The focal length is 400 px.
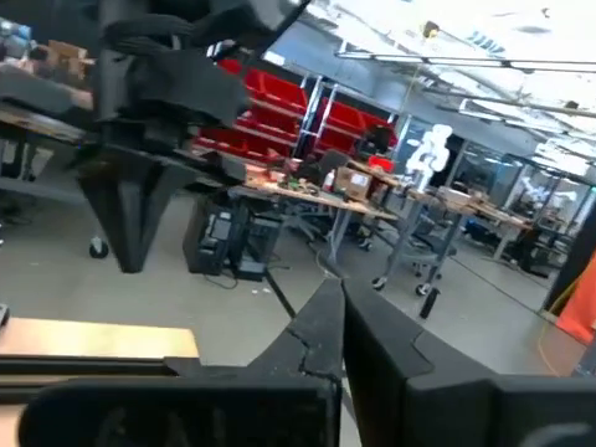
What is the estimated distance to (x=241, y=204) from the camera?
2903 mm

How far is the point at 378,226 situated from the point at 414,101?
1.958 metres

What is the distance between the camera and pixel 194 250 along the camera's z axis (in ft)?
9.290

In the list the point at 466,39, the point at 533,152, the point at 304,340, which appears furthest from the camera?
the point at 533,152

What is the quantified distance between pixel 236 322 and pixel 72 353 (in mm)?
1830

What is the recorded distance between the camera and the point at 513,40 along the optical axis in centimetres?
396.3

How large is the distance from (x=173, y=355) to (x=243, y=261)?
2.287 meters

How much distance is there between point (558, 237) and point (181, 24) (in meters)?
5.734

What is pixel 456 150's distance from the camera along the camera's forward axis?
5.042m

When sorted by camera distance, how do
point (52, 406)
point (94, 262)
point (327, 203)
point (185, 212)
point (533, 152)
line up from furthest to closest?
point (533, 152), point (185, 212), point (327, 203), point (94, 262), point (52, 406)

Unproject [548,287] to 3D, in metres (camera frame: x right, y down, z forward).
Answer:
(3.399, 0.869, 5.402)

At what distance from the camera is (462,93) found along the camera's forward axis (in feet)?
16.460

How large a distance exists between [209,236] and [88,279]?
2.608ft

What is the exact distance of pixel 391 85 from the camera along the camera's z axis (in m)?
5.158

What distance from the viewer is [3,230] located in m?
2.438

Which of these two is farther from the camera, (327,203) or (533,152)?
(533,152)

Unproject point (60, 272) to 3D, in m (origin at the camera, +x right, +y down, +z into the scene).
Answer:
(-1.329, 0.274, 2.232)

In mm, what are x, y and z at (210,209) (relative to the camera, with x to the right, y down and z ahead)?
(-590, -96, 2715)

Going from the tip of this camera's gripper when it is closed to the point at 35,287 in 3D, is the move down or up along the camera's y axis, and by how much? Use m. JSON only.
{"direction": "down", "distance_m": 0.307}

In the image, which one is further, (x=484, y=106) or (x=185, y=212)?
(x=484, y=106)

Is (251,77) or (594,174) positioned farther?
(594,174)

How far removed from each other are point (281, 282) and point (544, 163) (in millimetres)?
3868

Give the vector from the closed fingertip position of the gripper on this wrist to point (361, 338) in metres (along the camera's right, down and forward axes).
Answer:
(0.002, 0.003, -0.030)

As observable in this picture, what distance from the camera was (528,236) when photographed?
5.300 meters

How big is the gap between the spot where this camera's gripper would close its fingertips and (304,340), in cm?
4.1

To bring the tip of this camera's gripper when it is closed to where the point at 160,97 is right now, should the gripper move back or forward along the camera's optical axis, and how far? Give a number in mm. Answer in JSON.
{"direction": "forward", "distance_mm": 143}

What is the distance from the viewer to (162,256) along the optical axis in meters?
2.843
